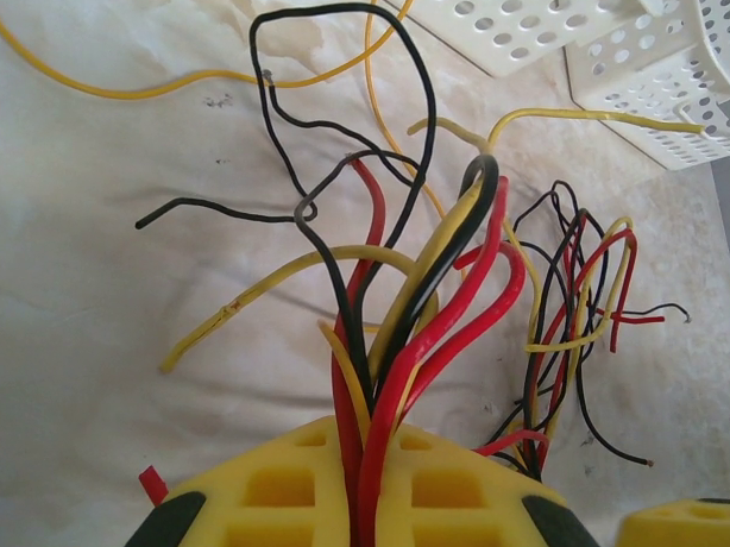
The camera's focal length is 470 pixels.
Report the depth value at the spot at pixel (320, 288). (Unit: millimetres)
159 millimetres
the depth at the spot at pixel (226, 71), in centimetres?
15.2 centimetres
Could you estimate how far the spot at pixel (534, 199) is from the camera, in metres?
0.269 metres
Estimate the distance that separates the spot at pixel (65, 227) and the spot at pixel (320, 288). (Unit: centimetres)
7.6 centimetres
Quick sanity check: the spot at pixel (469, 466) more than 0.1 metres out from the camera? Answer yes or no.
No
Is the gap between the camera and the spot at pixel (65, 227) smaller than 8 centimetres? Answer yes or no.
No
